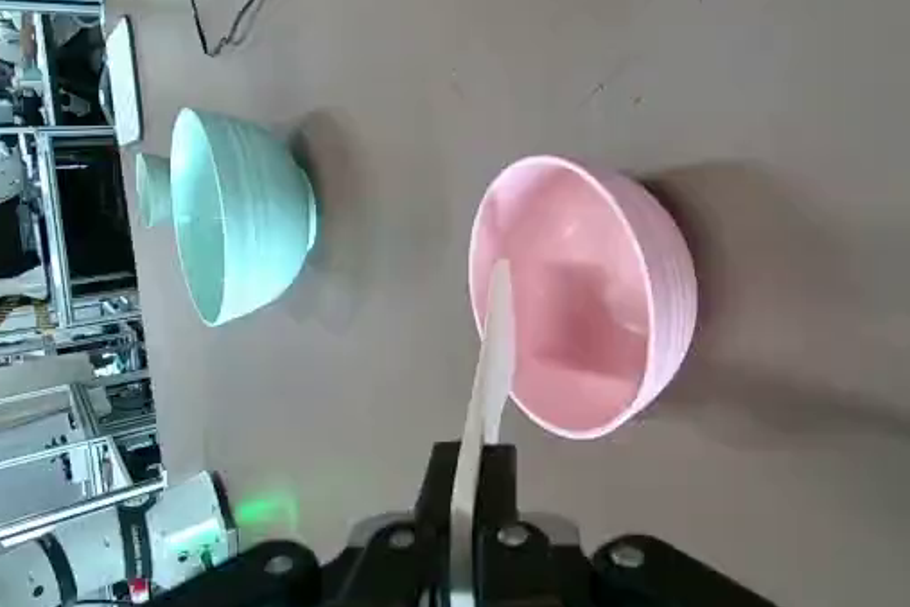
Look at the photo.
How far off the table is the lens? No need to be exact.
It's 9 inches up.

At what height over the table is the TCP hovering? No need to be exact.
The tips are 6 inches up.

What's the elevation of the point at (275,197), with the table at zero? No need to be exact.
Its height is 2 inches.

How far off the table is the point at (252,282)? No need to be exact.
It's 3 inches up.

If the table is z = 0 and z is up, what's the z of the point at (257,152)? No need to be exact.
Its height is 2 inches.

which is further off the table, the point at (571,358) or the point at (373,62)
It's the point at (571,358).

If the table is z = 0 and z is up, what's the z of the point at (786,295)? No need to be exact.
Its height is 0 inches.

